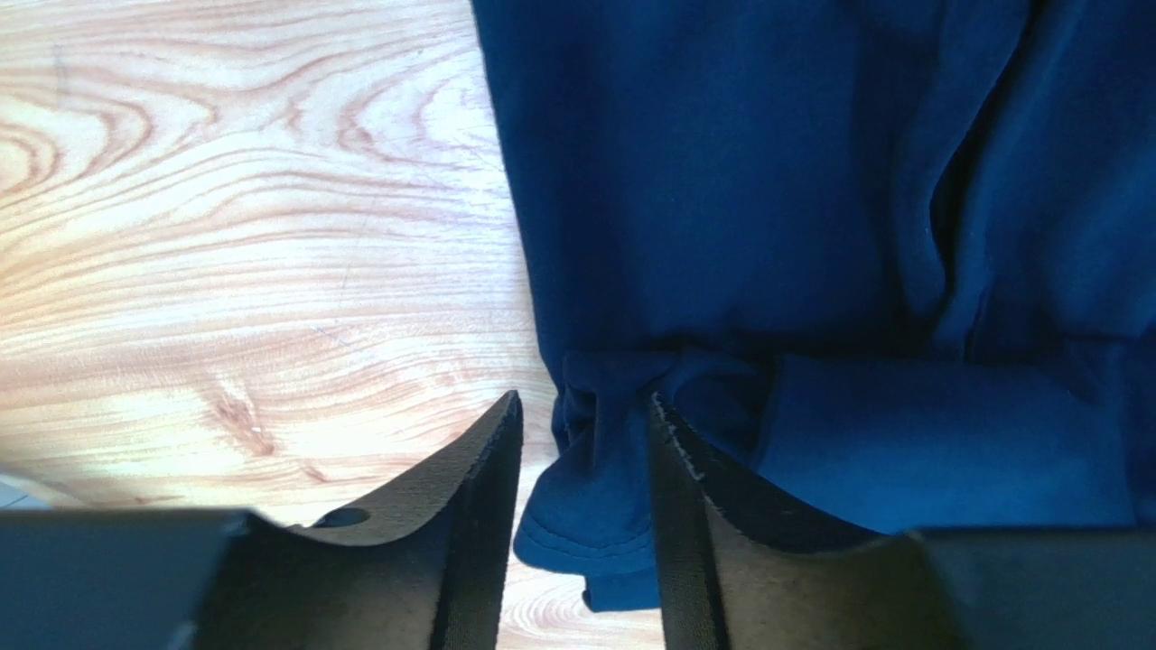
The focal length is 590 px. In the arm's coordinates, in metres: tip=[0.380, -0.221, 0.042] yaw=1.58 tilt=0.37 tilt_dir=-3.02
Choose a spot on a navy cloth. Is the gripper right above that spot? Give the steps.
Navy cloth: at (833, 181)
Where the gripper would land: (584, 394)
Error right in the picture ≈ 0.059 m
Error up in the picture ≈ 0.052 m
Picture right, in the arm's axes = (cos(yaw), sin(yaw)) = (cos(1.58), sin(1.58)) = (-0.009, 1.000)
Picture up, in the arm's axes = (-sin(yaw), cos(yaw)) = (-1.000, -0.009)
Move = error right * picture right + error up * picture up = 0.059 * (-0.009, 1.000) + 0.052 * (-1.000, -0.009) = (-0.053, 0.059) m
Target = tip + move = (0.380, -0.221) + (-0.053, 0.059) = (0.327, -0.162) m
Distance to move = sqrt((-0.053)^2 + 0.059^2) = 0.079 m
Lined up (within 0.02 m)? 0.079 >= 0.02, so no
